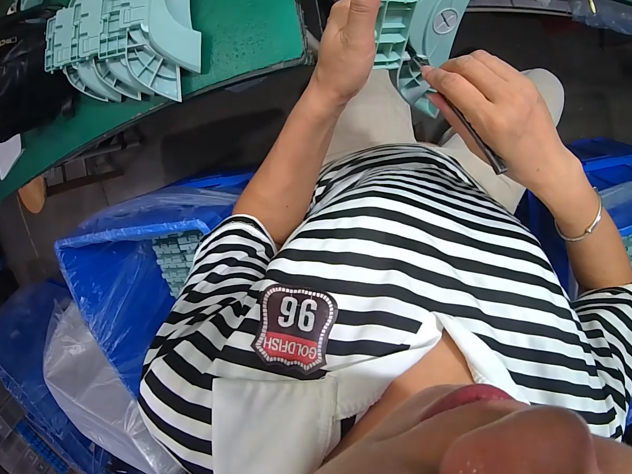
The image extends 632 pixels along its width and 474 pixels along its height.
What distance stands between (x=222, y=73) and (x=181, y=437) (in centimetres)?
40.4

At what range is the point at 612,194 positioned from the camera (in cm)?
41.2

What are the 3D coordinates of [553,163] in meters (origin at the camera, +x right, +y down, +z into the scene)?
(0.185, -0.060, 0.203)

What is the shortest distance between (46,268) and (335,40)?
7.363ft

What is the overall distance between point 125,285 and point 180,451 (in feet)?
2.696

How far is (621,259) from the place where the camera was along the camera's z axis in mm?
227

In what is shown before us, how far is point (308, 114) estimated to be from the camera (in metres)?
0.266

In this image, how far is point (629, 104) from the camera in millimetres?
715

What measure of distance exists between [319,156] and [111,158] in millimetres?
1492

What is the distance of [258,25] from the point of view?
0.346 m

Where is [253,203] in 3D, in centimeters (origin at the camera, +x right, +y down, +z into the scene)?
(-6.7, -3.5, 34.3)

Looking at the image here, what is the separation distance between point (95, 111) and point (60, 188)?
48.09 inches

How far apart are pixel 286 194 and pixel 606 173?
0.806 metres

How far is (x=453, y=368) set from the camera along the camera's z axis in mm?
196

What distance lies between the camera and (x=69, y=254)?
0.668 m

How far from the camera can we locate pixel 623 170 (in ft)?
1.783

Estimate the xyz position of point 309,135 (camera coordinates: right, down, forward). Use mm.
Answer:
(-7, -92, 284)

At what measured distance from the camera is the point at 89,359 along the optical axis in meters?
1.240
